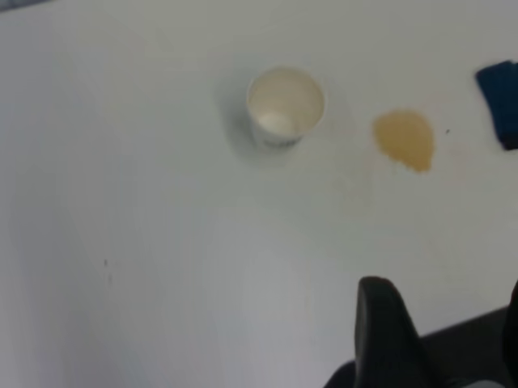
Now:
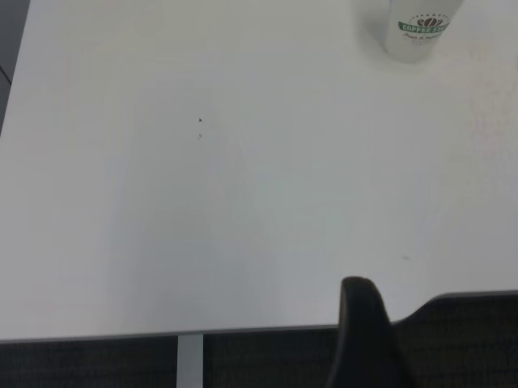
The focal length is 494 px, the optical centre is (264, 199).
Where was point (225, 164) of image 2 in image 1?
[136, 303]
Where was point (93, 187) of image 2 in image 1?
[20, 364]
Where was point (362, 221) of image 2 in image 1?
[268, 324]
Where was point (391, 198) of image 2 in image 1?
[287, 294]
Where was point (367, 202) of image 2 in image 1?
[268, 304]
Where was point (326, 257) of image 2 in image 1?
[246, 366]
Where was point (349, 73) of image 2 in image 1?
[225, 176]
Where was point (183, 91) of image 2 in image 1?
[74, 237]
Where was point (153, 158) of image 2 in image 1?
[67, 318]
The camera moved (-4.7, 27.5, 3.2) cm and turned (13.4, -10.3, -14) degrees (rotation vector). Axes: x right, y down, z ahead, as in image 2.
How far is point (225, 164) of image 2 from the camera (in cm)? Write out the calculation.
Same point in image 1: (136, 303)
Lens distortion: small
Without the rotation = (136, 303) rotated by (-13.4, 10.3, 14) degrees = (185, 399)
Shift in y = 399 − 164 = 235 px
Pixels from centre = 399 − 199 = 200 px
Depth = (focal length × move down − pixels from centre × move ahead) ÷ shift = (494 × 27.5 − 200 × 3.2) ÷ 235 = (13585 − 640) ÷ 235 = 12945 ÷ 235 = 55.1 cm
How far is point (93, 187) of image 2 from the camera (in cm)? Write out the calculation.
Same point in image 1: (20, 364)
Lens distortion: small
Without the rotation = (20, 364) rotated by (-13.4, 10.3, 14) degrees = (59, 428)
Shift in y = 428 − 187 = 241 px
Pixels from centre = 428 − 199 = 229 px
Depth = (focal length × move down − pixels from centre × move ahead) ÷ shift = (494 × 27.5 − 229 × 3.2) ÷ 241 = (13585 − 732.8) ÷ 241 = 12852.2 ÷ 241 = 53.3 cm
